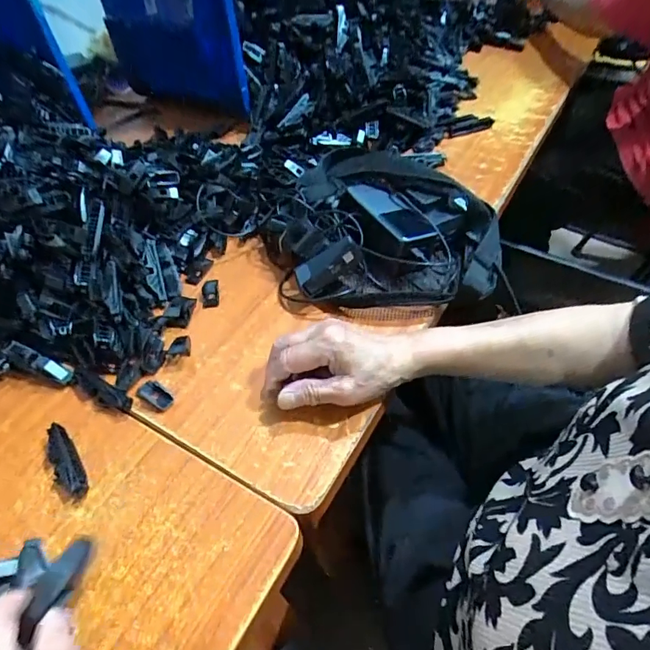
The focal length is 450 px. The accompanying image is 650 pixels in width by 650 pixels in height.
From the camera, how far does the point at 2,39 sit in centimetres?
60.0

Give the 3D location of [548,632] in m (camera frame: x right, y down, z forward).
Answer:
(0.105, 0.145, 0.214)

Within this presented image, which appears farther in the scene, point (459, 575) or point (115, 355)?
point (115, 355)

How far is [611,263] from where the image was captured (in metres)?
1.520

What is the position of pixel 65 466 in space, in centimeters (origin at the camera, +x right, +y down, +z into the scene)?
(-22.2, 12.1, 38.8)

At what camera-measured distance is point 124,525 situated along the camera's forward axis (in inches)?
14.39

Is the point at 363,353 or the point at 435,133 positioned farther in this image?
the point at 435,133

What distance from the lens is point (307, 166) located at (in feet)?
2.352

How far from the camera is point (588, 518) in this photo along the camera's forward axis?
245 millimetres

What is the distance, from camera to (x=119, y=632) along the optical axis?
0.317 m

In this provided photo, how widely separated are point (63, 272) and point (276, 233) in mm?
237

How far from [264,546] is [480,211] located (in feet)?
1.420

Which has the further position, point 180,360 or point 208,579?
point 180,360

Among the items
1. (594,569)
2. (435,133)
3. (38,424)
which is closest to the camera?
(594,569)

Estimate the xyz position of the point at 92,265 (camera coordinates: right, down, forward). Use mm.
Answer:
(-257, -66, 502)

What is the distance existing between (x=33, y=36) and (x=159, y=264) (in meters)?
0.387

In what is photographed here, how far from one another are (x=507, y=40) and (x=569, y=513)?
3.825ft

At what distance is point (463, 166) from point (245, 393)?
50.4 centimetres

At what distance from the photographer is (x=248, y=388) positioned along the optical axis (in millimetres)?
443

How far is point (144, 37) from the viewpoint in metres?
0.808

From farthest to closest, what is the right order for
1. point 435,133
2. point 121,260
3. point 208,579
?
point 435,133 → point 121,260 → point 208,579

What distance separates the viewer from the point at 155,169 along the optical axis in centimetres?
60.1

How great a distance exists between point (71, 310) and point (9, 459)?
151 millimetres
